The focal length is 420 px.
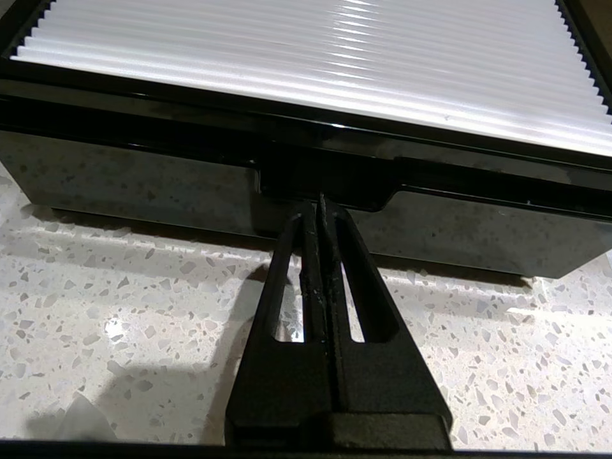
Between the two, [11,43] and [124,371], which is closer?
[11,43]

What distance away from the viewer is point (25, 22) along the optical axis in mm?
122

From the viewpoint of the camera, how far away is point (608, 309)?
0.186 meters

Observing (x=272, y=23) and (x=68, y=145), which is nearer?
(x=68, y=145)

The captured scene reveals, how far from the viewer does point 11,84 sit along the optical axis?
11.1 centimetres

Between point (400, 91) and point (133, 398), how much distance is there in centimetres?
13.4

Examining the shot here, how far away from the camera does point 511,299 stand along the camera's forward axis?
0.591 ft

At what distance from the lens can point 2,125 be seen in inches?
4.62

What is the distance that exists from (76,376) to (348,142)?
0.385 ft

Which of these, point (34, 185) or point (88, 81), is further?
point (34, 185)

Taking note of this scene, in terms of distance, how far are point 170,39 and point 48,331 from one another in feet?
0.356

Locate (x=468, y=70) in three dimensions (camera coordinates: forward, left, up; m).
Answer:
(0.148, -0.056, 0.055)

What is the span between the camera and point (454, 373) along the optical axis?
158 millimetres

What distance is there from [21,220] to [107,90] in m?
0.084

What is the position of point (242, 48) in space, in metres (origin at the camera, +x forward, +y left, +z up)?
(0.134, 0.021, 0.059)

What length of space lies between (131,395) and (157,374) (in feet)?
0.034

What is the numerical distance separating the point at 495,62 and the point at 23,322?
193 millimetres

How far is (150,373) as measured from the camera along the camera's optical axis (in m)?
0.139

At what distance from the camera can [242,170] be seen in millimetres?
128

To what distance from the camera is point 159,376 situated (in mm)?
139

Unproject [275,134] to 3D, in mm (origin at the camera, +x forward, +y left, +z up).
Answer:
(123, 9, 28)
